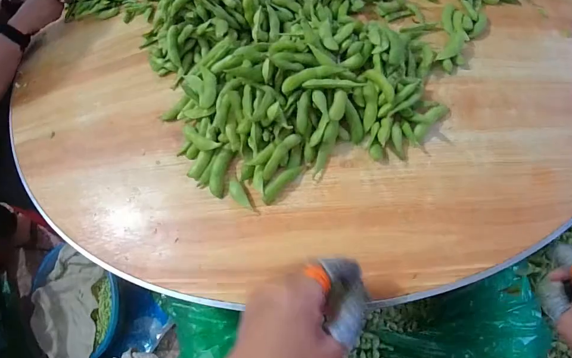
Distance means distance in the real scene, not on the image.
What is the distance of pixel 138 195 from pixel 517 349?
0.525m

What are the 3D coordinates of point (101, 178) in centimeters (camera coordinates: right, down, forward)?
(-21.9, -0.4, 39.9)

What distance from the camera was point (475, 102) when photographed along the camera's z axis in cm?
34.4

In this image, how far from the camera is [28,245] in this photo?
1.267 metres

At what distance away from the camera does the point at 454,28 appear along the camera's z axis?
37.9 centimetres

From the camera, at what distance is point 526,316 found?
417 mm

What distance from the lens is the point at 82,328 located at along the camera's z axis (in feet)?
3.073

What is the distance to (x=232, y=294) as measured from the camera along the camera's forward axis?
1.033 ft

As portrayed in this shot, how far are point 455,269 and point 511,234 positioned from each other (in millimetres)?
67

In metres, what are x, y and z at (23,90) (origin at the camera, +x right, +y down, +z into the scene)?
(-0.466, -0.171, 0.521)

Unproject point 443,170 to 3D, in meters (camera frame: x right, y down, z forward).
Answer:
(0.146, -0.010, 0.321)

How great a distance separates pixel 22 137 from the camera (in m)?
0.473

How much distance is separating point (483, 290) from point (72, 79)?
2.271ft

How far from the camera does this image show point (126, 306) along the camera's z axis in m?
1.060

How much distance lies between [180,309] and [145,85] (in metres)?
0.306

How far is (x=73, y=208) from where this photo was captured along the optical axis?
1.286 feet

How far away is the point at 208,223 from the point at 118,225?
109 mm

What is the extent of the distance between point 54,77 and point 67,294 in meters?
0.818
